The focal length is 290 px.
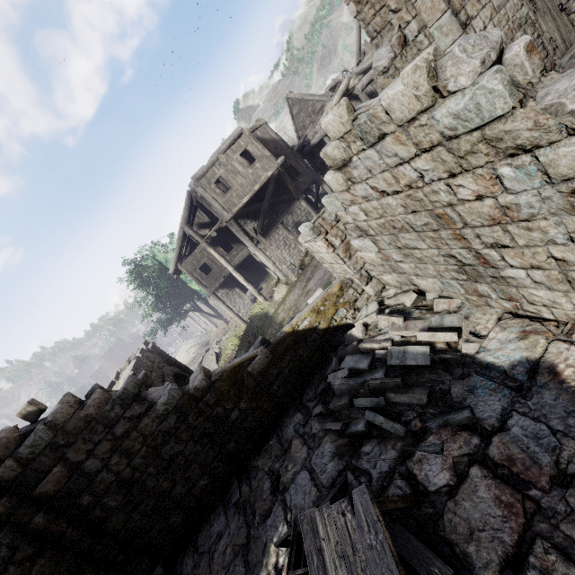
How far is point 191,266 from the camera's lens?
72.7 feet

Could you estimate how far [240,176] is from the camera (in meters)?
17.8

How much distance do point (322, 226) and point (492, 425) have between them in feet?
16.5

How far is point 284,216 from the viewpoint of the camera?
2084 cm

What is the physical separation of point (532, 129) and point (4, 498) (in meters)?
10.1

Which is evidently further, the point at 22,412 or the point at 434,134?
the point at 22,412

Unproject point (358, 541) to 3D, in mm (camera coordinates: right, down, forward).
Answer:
(831, 2954, 3346)

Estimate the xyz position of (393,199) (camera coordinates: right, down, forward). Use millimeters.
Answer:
(1681, -1397, 4539)

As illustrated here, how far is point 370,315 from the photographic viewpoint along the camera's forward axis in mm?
6707

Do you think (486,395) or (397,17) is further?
(397,17)

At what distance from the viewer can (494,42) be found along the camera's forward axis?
248 cm

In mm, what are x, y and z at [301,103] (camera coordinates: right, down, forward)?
(1131, -14928, 23359)

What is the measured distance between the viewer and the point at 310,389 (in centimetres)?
739

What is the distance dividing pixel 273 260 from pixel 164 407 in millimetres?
15381

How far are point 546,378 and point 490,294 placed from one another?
1.49 metres

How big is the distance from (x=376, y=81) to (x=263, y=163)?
11.2 meters

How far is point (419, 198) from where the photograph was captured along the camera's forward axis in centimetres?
413

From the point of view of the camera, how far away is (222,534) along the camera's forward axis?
20.8ft

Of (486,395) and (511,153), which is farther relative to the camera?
(486,395)

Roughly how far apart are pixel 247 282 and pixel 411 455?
17.4 m

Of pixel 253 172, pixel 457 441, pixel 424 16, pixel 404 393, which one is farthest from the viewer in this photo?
pixel 253 172

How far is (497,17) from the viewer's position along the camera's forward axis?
8.27 m

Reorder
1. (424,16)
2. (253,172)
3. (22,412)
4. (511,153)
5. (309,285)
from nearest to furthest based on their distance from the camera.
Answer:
(511,153)
(22,412)
(424,16)
(309,285)
(253,172)
